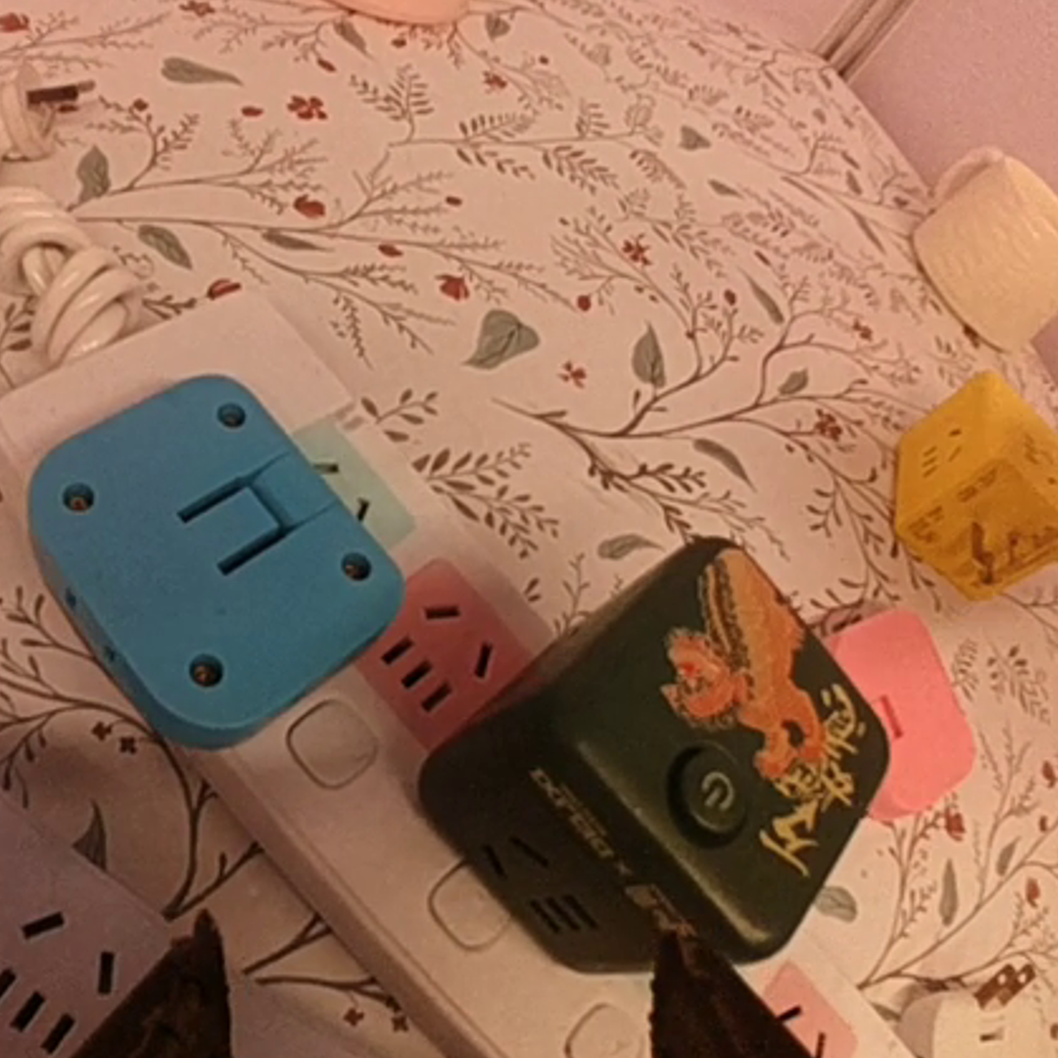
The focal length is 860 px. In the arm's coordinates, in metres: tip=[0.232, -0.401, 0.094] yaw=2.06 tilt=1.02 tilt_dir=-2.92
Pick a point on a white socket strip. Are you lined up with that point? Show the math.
White socket strip: at (551, 1036)
Where the gripper would land, going straight down: (280, 982)
Gap right in the image: about 0.047 m
Gap up in the image: about -0.011 m
Image right, in the arm's axes = (cos(yaw), sin(yaw)) = (cos(2.06), sin(2.06)) = (-0.470, 0.883)
Image up, in the arm's axes = (-sin(yaw), cos(yaw)) = (-0.883, -0.470)
Move = gap right * image right + gap up * image up = 0.047 * (-0.470, 0.883) + (-0.011) * (-0.883, -0.470) = (-0.012, 0.047) m
Target = tip + move = (0.232, -0.401) + (-0.012, 0.047) = (0.220, -0.354) m
Distance to move = sqrt((-0.012)^2 + 0.047^2) = 0.049 m
Lined up (within 0.02 m)? 0.049 >= 0.02, so no
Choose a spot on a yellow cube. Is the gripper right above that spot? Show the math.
Yellow cube: at (988, 516)
Where the gripper would land, going straight down: (280, 982)
Gap right in the image: about 0.245 m
Gap up in the image: about 0.148 m
Image right, in the arm's axes = (cos(yaw), sin(yaw)) = (cos(2.06), sin(2.06)) = (-0.470, 0.883)
Image up, in the arm's axes = (-sin(yaw), cos(yaw)) = (-0.883, -0.470)
Move = gap right * image right + gap up * image up = 0.245 * (-0.470, 0.883) + 0.148 * (-0.883, -0.470) = (-0.246, 0.147) m
Target = tip + move = (0.232, -0.401) + (-0.246, 0.147) = (-0.014, -0.254) m
Distance to move = sqrt((-0.246)^2 + 0.147^2) = 0.287 m
Lined up (within 0.02 m)? 0.287 >= 0.02, so no
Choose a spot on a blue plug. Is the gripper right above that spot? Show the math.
Blue plug: at (220, 579)
Where the gripper would land, going straight down: (280, 982)
Gap right in the image: about -0.026 m
Gap up in the image: about 0.067 m
Image right, in the arm's axes = (cos(yaw), sin(yaw)) = (cos(2.06), sin(2.06)) = (-0.470, 0.883)
Image up, in the arm's axes = (-sin(yaw), cos(yaw)) = (-0.883, -0.470)
Move = gap right * image right + gap up * image up = -0.026 * (-0.470, 0.883) + 0.067 * (-0.883, -0.470) = (-0.047, -0.054) m
Target = tip + move = (0.232, -0.401) + (-0.047, -0.054) = (0.185, -0.455) m
Distance to move = sqrt((-0.047)^2 + (-0.054)^2) = 0.072 m
Lined up (within 0.02 m)? 0.072 >= 0.02, so no
